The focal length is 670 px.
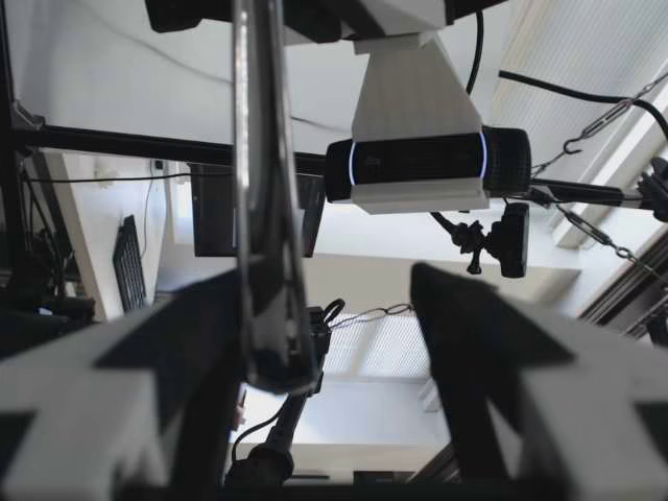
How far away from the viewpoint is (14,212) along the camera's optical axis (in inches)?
30.30

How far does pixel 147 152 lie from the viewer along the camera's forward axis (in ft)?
2.499

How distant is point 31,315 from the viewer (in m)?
0.734

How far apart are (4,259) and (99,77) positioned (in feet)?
0.827

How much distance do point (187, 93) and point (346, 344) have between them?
247.5cm

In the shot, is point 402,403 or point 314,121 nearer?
point 314,121

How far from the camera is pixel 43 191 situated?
857 mm

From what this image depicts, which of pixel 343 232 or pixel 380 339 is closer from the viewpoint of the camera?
pixel 343 232

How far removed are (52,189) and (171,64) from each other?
0.256 meters

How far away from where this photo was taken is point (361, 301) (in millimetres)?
2771

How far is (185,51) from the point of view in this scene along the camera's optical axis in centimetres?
80.0

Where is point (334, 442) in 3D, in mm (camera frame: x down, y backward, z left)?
(988, -3363, 103)

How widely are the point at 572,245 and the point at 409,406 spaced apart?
1298 millimetres

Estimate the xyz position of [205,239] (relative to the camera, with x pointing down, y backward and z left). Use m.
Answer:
(-0.021, -1.866, 0.419)

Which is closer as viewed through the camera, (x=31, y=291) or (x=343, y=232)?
(x=31, y=291)

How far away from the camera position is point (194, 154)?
2.523ft

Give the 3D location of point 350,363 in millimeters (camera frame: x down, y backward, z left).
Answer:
(579, -3294, 23)

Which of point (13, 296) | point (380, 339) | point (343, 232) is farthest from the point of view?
point (380, 339)

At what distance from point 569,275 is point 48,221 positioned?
2289 mm

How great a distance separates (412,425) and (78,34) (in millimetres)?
2961

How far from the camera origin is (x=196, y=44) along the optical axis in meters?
0.799

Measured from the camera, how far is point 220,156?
779 millimetres

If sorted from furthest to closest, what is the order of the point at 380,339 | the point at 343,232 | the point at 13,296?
the point at 380,339
the point at 343,232
the point at 13,296
